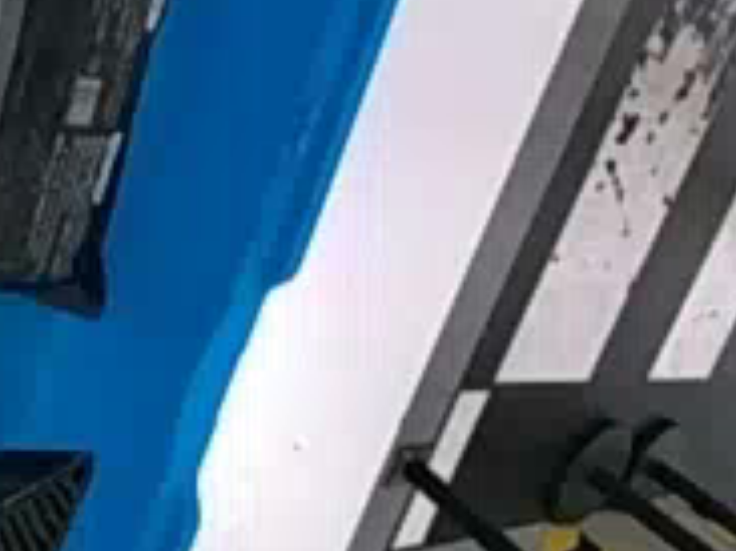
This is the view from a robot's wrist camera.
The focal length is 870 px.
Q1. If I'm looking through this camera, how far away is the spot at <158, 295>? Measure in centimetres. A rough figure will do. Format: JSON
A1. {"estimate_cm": 29}

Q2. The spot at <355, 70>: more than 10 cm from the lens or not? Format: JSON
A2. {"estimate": true}

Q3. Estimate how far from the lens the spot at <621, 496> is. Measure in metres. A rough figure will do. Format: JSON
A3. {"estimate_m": 2.37}

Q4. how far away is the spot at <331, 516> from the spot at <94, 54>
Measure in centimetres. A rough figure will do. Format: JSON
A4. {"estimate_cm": 31}

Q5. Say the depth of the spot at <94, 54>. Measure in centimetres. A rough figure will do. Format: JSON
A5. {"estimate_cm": 24}

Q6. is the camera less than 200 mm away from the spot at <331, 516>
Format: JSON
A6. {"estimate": false}

